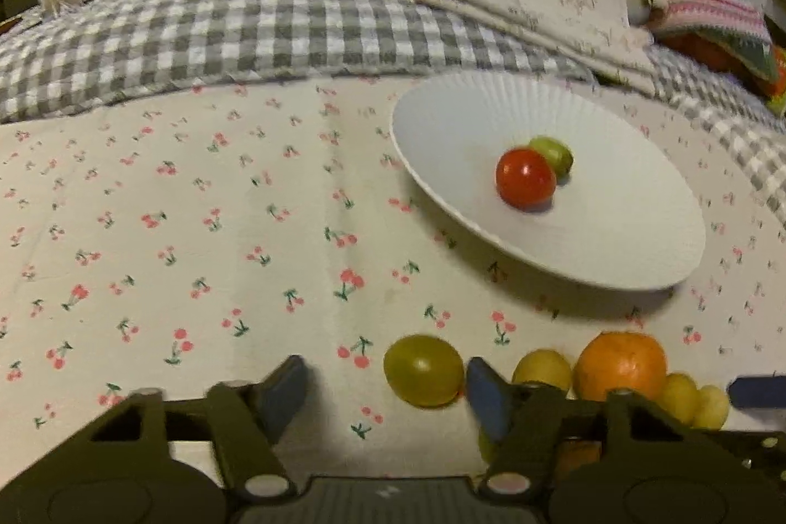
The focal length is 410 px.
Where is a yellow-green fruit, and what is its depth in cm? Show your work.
Location: (423, 370)
Edge pixels: (423, 334), (423, 408)
Apparent span = 408 − 334 = 74 px
Actual span ≈ 3.0 cm
Depth = focal length × actual span / apparent span = 410 × 3.0 / 74 = 16.6 cm
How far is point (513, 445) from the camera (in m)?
0.073
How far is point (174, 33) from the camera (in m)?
0.295
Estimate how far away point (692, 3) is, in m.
0.401
